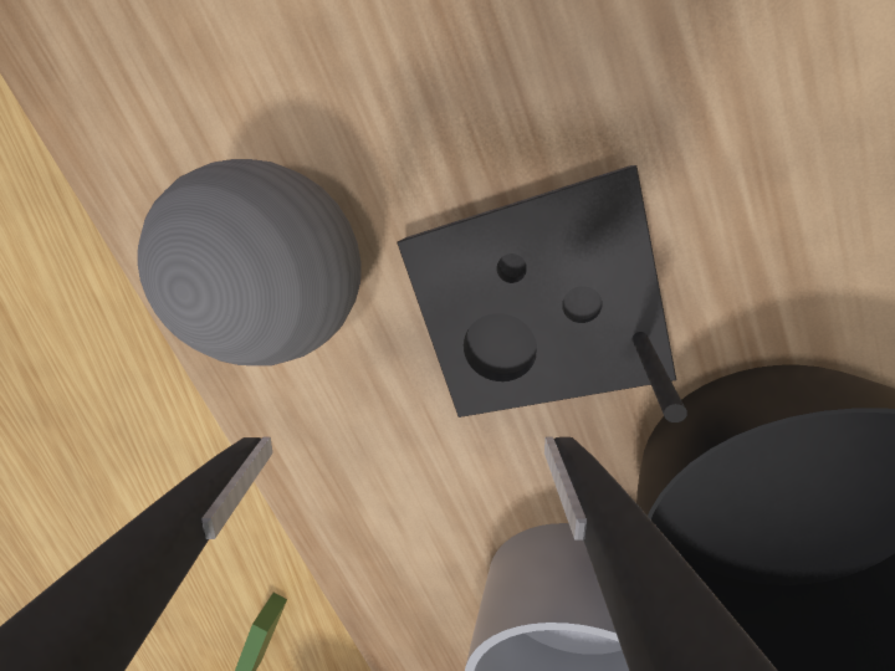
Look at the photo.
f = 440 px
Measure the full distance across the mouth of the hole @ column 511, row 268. 1 centimetre
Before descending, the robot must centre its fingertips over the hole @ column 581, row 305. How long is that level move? 4 centimetres
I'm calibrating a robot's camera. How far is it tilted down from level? 65 degrees
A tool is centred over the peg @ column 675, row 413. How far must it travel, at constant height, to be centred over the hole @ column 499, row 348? 5 centimetres
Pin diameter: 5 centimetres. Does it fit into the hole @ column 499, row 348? No
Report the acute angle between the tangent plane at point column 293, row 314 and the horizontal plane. 50 degrees
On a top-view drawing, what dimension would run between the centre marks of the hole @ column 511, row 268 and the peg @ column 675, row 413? 5 centimetres
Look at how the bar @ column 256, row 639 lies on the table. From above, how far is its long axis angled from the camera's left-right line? 66 degrees
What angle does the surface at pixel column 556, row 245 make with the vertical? 90 degrees
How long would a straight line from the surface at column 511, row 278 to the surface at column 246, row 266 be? 9 centimetres
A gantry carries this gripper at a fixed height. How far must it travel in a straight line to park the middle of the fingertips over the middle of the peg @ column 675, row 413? 6 centimetres
